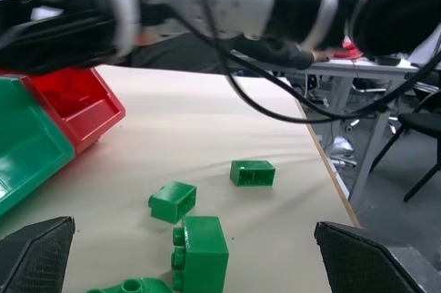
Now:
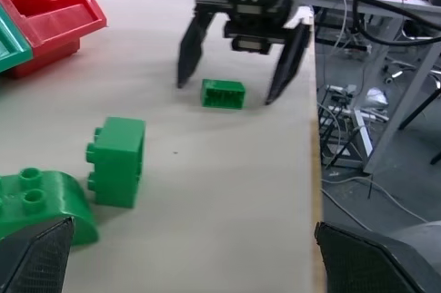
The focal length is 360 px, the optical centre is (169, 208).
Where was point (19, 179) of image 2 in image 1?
[121, 291]
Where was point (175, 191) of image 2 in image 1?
[251, 280]
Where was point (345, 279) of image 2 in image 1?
on the gripper
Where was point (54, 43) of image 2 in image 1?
[89, 140]
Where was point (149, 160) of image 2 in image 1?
hidden
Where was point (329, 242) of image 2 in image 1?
on the gripper
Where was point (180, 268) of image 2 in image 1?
out of view
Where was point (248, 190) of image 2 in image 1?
[316, 271]
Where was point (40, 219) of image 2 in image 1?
out of view
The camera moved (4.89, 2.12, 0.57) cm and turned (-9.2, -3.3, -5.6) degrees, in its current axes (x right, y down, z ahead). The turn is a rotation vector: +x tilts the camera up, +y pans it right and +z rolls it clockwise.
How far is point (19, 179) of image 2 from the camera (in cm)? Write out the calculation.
Same point in image 1: (121, 291)
Lens distortion: small
Without the rotation = (121, 291) rotated by (9.2, 3.3, 5.6) degrees = (138, 228)
Parallax in x = 138 - 19 = 119 px
Pixels from centre = 138 - 169 = -31 px
Depth = (focal length * move right - pixels from centre * move ahead) / parallax = (360 * 4.89 - (-31) * 0.57) / 119 = (1760.4 - (-17.67)) / 119 = 1778.07 / 119 = 14.9 cm
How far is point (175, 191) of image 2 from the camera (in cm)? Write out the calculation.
Same point in image 1: (251, 280)
Lens distortion: small
Without the rotation = (251, 280) rotated by (9.2, 3.3, 5.6) degrees = (267, 230)
Parallax in x = 267 - 175 = 92 px
Pixels from centre = 267 - 169 = 98 px
Depth = (focal length * move right - pixels from centre * move ahead) / parallax = (360 * 4.89 - 98 * 0.57) / 92 = (1760.4 - 55.86) / 92 = 1704.54 / 92 = 18.5 cm
